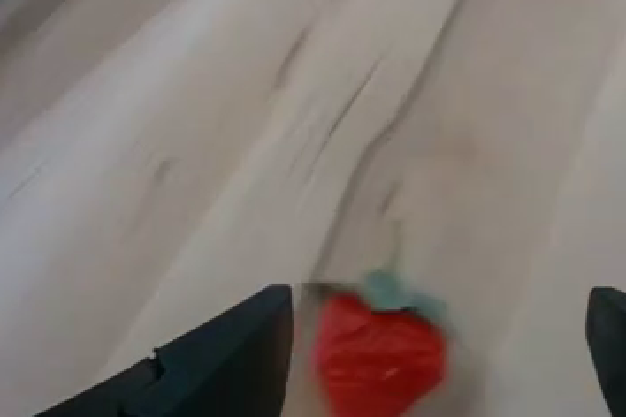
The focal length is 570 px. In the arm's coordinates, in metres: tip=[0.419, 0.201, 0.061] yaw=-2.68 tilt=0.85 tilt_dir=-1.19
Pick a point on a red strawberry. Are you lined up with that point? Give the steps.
Red strawberry: at (379, 348)
Where the gripper would land if lowered straight down: (427, 341)
Gap right in the picture ~ -0.010 m
Gap up in the picture ~ -0.002 m
Picture right, in the arm's axes = (cos(yaw), sin(yaw)) = (cos(-2.68), sin(-2.68)) = (-0.895, -0.445)
Picture up, in the arm's axes = (-sin(yaw), cos(yaw)) = (0.445, -0.895)
Move = gap right * picture right + gap up * picture up = -0.010 * (-0.895, -0.445) + (-0.002) * (0.445, -0.895) = (0.008, 0.006) m
Goal = tip + move = (0.419, 0.201) + (0.008, 0.006) = (0.427, 0.207) m
Length of the move = sqrt(0.008**2 + 0.006**2) = 0.010 m
Lined up (within 0.02 m)? 0.010 < 0.02, so yes
